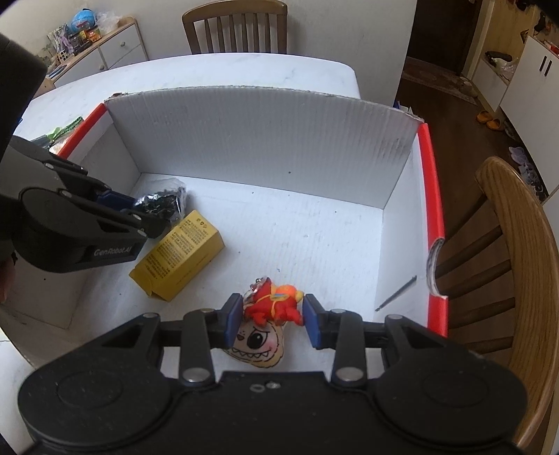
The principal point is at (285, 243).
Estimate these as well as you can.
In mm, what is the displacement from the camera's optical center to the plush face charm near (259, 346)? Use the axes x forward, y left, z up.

(141, 9, -62)

